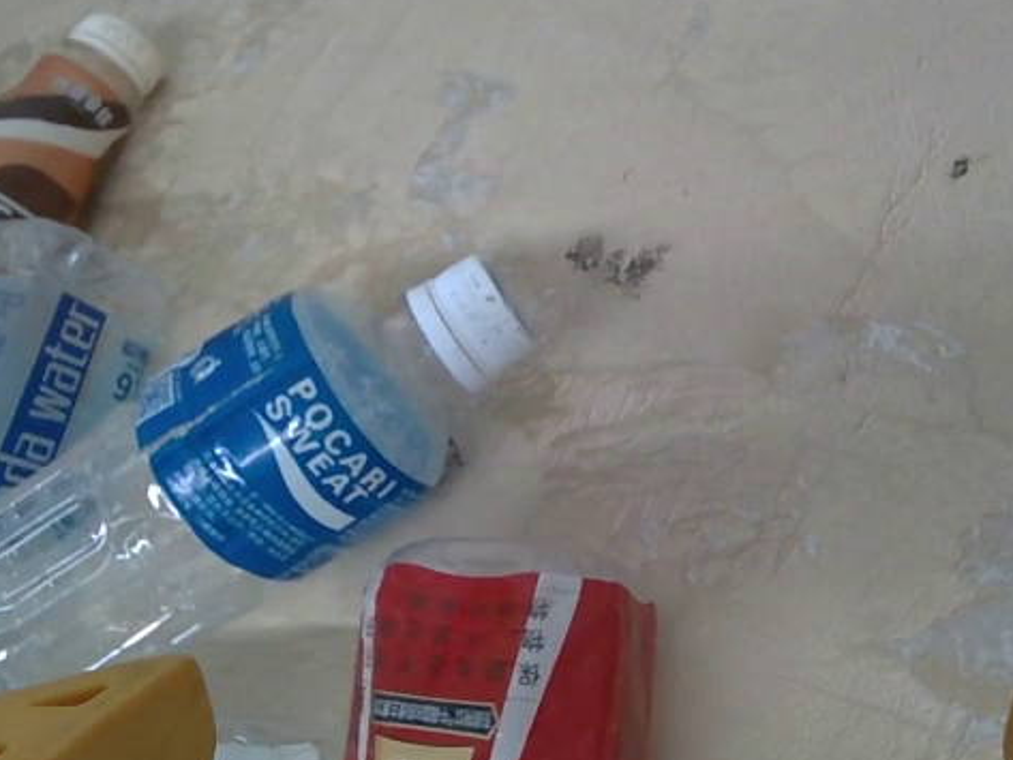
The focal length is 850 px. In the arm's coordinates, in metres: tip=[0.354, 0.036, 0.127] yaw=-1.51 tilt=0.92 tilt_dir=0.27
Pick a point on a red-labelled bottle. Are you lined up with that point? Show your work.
Red-labelled bottle: at (500, 741)
Where the gripper would land if lowered vertically: (739, 739)
Offset right in the picture ≈ -0.036 m
Offset up in the picture ≈ -0.002 m
Picture right, in the arm's axes = (cos(yaw), sin(yaw)) = (cos(-1.51), sin(-1.51)) = (0.061, -0.998)
Picture up, in the arm's axes = (-sin(yaw), cos(yaw)) = (0.998, 0.061)
Move = offset right × picture right + offset up × picture up = -0.036 × (0.061, -0.998) + (-0.002) × (0.998, 0.061) = (-0.004, 0.036) m
Target = tip + move = (0.354, 0.036) + (-0.004, 0.036) = (0.350, 0.072) m
Length of the move = √((-0.004)² + 0.036²) = 0.036 m
Lined up (within 0.02 m)? 0.036 ≥ 0.02, so no
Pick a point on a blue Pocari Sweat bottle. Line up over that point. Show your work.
Blue Pocari Sweat bottle: at (296, 442)
Where the gripper would land if lowered vertically: (739, 739)
Offset right in the picture ≈ -0.089 m
Offset up in the picture ≈ 0.061 m
Picture right, in the arm's axes = (cos(yaw), sin(yaw)) = (cos(-1.51), sin(-1.51)) = (0.061, -0.998)
Picture up, in the arm's axes = (-sin(yaw), cos(yaw)) = (0.998, 0.061)
Move = offset right × picture right + offset up × picture up = -0.089 × (0.061, -0.998) + 0.061 × (0.998, 0.061) = (0.055, 0.093) m
Target = tip + move = (0.354, 0.036) + (0.055, 0.093) = (0.409, 0.129) m
Length of the move = √(0.055² + 0.093²) = 0.108 m
Lined up already (within 0.02 m)? 0.108 ≥ 0.02, so no
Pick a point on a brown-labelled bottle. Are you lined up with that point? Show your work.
Brown-labelled bottle: at (28, 120)
Where the gripper would land if lowered vertically: (739, 739)
Offset right in the picture ≈ -0.238 m
Offset up in the picture ≈ 0.206 m
Picture right, in the arm's axes = (cos(yaw), sin(yaw)) = (cos(-1.51), sin(-1.51)) = (0.061, -0.998)
Picture up, in the arm's axes = (-sin(yaw), cos(yaw)) = (0.998, 0.061)
Move = offset right × picture right + offset up × picture up = -0.238 × (0.061, -0.998) + 0.206 × (0.998, 0.061) = (0.191, 0.250) m
Target = tip + move = (0.354, 0.036) + (0.191, 0.250) = (0.545, 0.286) m
Length of the move = √(0.191² + 0.250²) = 0.315 m
Lined up (within 0.02 m)? 0.315 ≥ 0.02, so no
